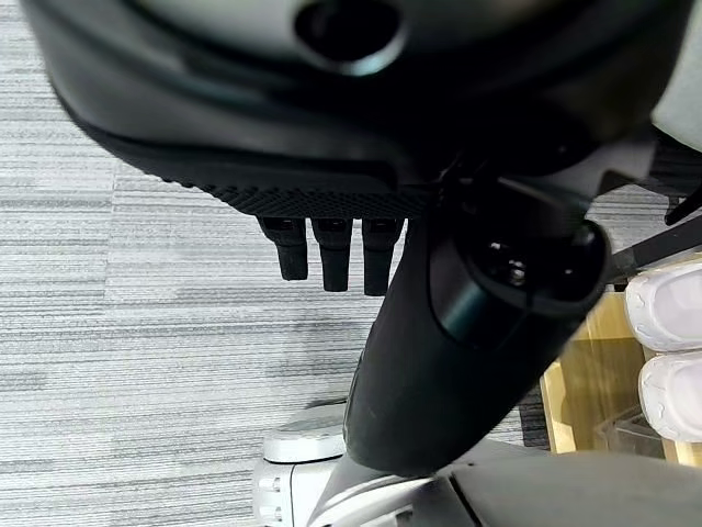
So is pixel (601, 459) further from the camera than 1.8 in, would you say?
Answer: yes
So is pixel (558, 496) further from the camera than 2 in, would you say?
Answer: yes
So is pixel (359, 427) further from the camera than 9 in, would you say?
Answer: no
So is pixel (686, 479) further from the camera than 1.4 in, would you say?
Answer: yes
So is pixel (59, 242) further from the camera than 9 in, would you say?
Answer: yes
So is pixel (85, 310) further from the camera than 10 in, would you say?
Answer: yes
